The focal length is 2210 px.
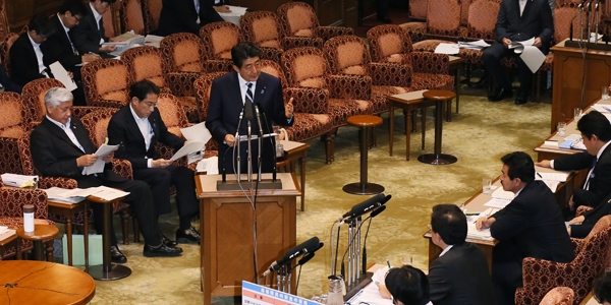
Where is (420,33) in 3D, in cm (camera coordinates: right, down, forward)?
(141, -147, 2714)

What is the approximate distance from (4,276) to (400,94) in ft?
30.3

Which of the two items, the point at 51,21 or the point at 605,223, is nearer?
the point at 605,223

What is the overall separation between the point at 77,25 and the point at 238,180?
883 cm

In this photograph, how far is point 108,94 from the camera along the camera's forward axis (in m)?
19.3

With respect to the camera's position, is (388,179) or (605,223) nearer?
(605,223)

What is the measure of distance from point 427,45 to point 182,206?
952 cm

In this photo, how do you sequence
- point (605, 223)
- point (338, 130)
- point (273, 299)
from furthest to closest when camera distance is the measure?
point (338, 130) > point (605, 223) > point (273, 299)

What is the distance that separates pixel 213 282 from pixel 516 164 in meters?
2.12

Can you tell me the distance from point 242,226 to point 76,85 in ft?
24.6

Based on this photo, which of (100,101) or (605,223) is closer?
(605,223)

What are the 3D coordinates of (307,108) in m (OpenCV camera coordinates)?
(0.01, -0.41, 20.59)

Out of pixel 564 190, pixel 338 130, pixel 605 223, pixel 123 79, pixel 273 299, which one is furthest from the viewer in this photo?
pixel 338 130

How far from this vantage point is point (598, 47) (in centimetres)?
2123

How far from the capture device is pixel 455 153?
2142cm

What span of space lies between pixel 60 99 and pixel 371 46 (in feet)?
26.9

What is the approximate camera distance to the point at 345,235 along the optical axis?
16859 millimetres

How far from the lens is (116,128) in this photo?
1645cm

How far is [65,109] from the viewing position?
15.7m

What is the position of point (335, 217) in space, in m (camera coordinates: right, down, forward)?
(0.24, 0.52, 17.77)

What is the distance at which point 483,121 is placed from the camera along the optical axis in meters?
23.7

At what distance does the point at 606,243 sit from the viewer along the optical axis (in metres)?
12.4

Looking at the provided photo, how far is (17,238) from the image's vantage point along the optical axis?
14.1 meters
